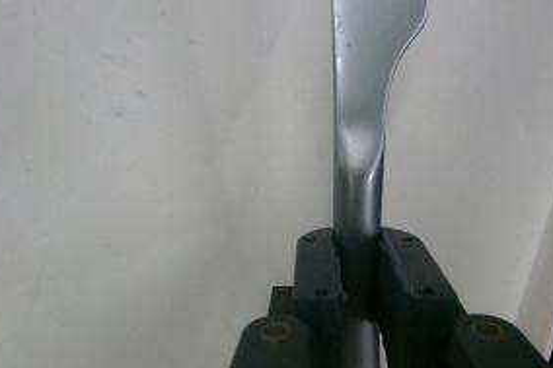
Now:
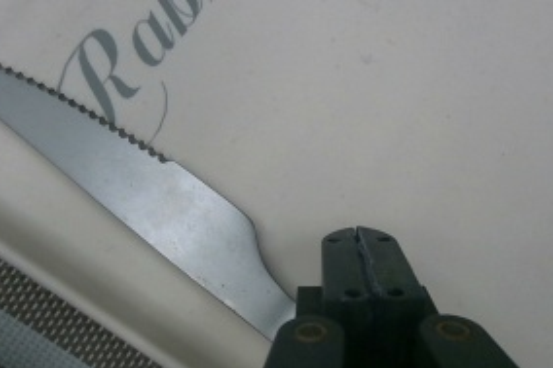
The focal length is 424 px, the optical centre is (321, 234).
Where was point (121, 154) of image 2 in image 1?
out of view
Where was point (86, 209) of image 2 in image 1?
out of view
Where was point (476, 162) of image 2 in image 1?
[235, 197]
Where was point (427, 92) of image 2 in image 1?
[184, 138]
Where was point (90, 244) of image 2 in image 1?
out of view
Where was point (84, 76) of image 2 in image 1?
out of view
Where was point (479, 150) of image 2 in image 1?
[238, 187]
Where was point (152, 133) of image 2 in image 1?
out of view
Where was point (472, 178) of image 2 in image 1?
[233, 212]
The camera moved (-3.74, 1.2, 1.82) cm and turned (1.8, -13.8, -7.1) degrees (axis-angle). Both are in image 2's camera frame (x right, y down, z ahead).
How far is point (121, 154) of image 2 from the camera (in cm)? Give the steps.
Same point in image 1: out of view, so can't triangulate
Estimated depth ≈ 11.3 cm
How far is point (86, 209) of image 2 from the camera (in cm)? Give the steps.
Same point in image 1: out of view, so can't triangulate
Estimated depth ≈ 11.1 cm
